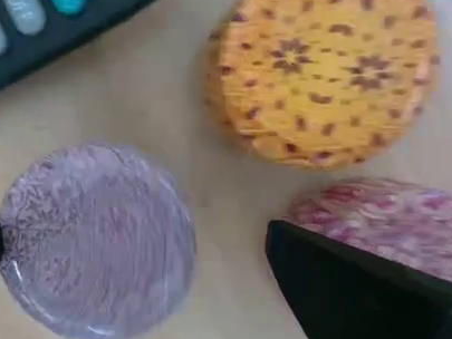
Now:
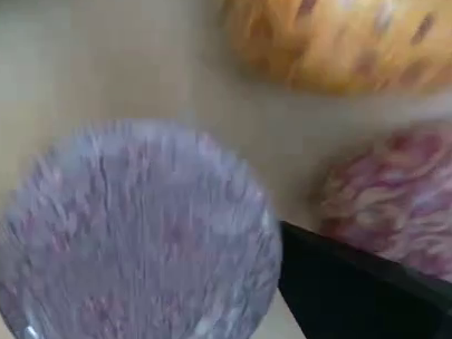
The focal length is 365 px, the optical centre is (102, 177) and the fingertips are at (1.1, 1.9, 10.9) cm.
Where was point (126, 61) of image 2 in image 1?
[135, 135]
